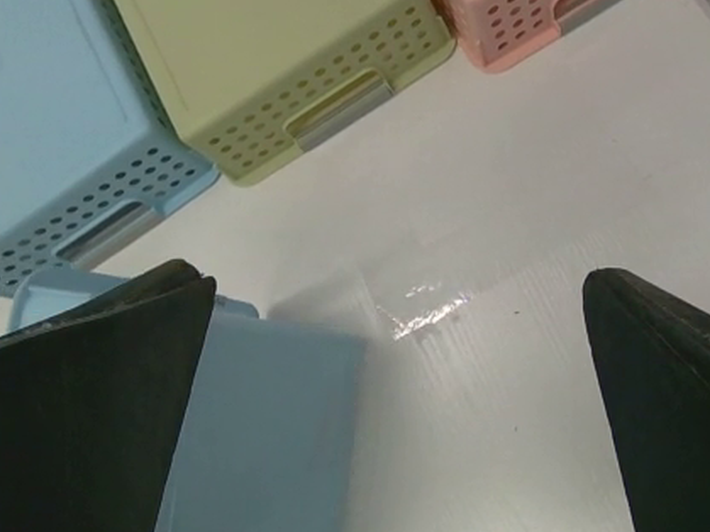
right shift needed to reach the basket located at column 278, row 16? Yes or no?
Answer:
No
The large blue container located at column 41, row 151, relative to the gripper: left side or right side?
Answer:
left
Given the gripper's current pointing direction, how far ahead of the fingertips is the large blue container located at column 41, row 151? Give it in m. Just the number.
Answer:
0.24
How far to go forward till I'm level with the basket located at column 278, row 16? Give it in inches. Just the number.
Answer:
12
